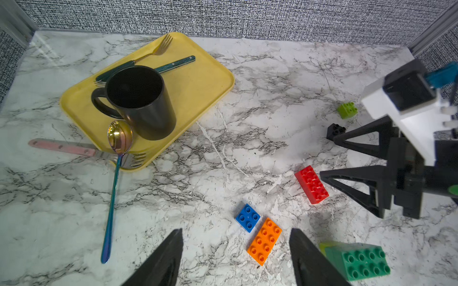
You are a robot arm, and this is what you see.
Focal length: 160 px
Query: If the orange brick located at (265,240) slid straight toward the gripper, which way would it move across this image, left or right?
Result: Left
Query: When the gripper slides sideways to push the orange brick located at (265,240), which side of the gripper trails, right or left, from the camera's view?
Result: Left
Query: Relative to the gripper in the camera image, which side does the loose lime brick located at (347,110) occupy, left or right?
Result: Right
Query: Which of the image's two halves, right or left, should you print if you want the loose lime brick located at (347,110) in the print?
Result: Right
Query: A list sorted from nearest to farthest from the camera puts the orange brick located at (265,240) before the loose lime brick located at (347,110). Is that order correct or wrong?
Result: Correct
